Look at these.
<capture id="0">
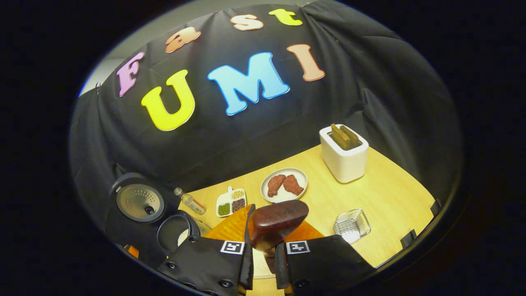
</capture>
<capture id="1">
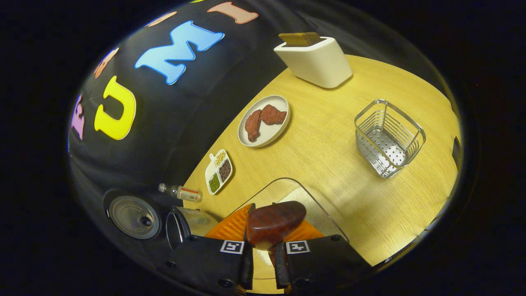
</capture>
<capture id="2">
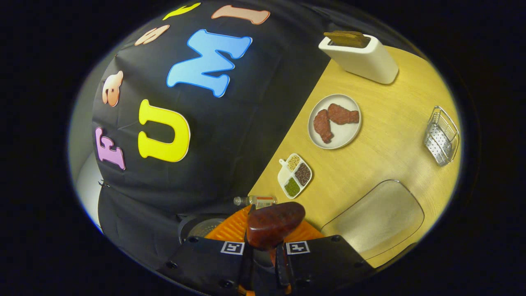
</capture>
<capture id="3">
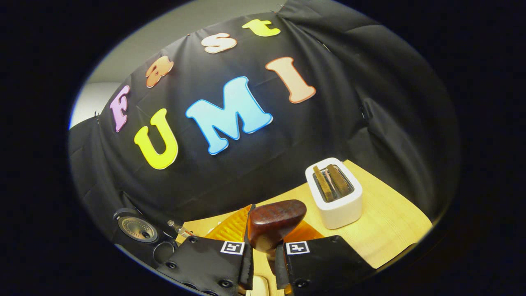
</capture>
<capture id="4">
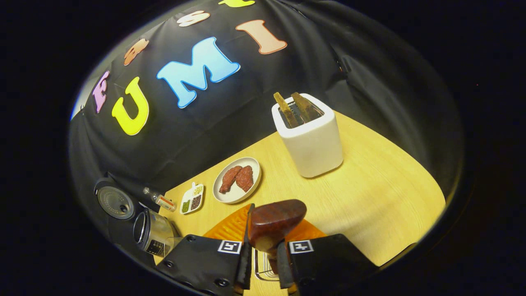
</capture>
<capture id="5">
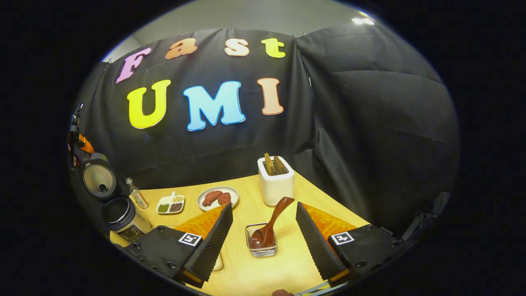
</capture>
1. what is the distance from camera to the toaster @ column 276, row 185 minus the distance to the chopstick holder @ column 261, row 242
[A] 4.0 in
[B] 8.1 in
[B] 8.1 in
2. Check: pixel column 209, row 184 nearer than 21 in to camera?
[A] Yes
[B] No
[B] No
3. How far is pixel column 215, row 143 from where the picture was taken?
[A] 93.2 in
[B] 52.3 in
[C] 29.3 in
[C] 29.3 in
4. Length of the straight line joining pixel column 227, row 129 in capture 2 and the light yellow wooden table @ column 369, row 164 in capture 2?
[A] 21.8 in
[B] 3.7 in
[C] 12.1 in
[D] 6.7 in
[A] 21.8 in
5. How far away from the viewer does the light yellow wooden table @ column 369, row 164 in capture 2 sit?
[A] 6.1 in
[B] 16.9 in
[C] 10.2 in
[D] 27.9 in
[C] 10.2 in
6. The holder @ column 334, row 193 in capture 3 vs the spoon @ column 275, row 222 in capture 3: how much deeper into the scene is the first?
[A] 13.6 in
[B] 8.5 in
[B] 8.5 in
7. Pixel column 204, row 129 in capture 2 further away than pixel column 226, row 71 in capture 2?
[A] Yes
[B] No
[A] Yes
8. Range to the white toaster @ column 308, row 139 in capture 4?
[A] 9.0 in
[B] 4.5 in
[A] 9.0 in
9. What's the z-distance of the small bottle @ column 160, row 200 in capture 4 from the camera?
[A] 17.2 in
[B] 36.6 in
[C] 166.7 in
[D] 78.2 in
[A] 17.2 in
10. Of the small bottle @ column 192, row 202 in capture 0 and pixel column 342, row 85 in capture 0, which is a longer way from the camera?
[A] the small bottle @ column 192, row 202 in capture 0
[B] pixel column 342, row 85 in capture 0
[B] pixel column 342, row 85 in capture 0
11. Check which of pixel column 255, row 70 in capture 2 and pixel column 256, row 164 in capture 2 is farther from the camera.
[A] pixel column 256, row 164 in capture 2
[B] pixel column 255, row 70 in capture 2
[A] pixel column 256, row 164 in capture 2
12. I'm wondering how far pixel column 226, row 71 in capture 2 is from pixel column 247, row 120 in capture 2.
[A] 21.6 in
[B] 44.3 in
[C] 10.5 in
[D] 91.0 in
[C] 10.5 in
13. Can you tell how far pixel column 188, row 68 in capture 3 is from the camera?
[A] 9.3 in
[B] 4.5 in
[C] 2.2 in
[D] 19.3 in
[D] 19.3 in
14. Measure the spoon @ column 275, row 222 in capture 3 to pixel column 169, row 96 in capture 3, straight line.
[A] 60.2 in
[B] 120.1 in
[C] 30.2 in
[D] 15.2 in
[C] 30.2 in
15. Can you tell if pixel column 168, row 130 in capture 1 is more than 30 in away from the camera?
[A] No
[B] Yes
[A] No
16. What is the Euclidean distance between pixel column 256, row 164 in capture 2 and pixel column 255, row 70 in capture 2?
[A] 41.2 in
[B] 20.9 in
[B] 20.9 in
